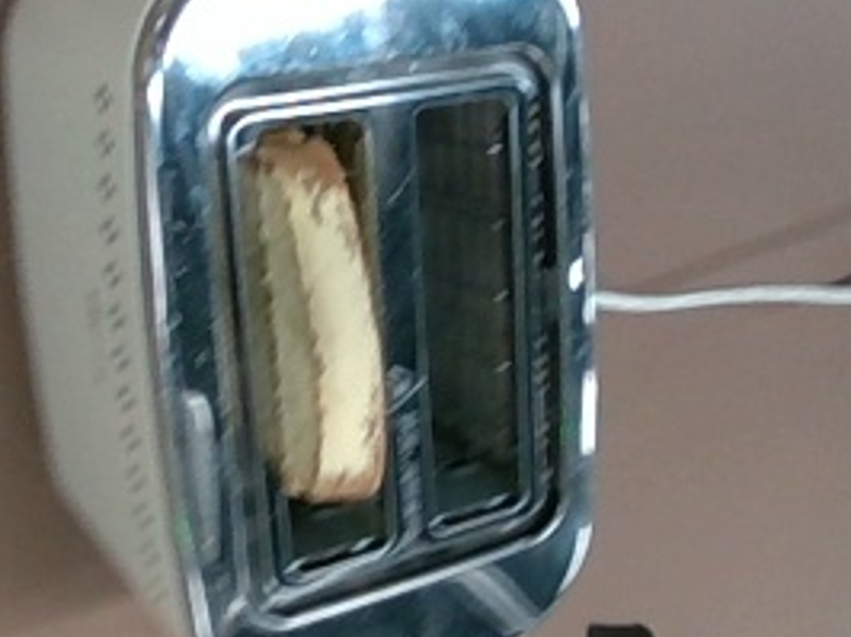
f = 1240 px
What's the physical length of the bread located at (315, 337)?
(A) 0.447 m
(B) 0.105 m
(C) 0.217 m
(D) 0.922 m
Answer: (B) 0.105 m
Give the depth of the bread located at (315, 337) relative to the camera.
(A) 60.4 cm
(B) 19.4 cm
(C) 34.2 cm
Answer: (C) 34.2 cm
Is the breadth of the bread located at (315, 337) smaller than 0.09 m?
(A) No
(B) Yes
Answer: (B) Yes
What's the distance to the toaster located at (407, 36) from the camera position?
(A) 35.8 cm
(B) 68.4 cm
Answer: (A) 35.8 cm
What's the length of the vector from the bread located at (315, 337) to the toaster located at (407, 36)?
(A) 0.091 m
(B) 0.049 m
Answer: (A) 0.091 m
